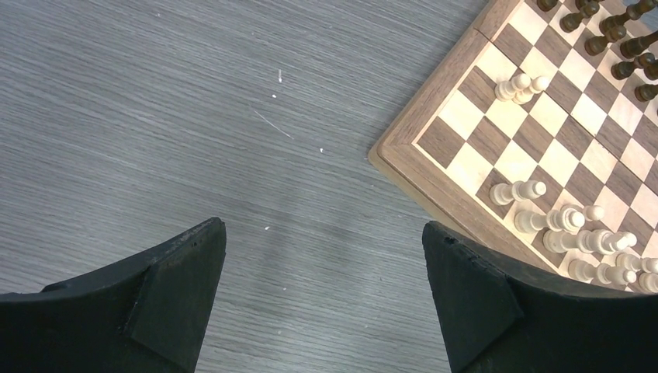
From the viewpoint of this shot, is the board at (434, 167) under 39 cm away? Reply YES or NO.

YES

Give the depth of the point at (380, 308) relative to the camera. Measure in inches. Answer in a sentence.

Measured from the camera, the point at (380, 308) is 10.1 in away.

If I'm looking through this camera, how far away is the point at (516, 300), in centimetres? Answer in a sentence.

The range from the camera to the point at (516, 300) is 7.5 cm.

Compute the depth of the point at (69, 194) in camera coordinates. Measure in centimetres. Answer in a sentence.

The depth of the point at (69, 194) is 22.2 cm.

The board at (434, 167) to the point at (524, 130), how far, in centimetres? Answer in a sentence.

The Euclidean distance from the board at (434, 167) to the point at (524, 130) measures 9.0 cm.

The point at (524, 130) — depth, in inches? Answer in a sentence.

The point at (524, 130) appears at a camera distance of 10.9 in.

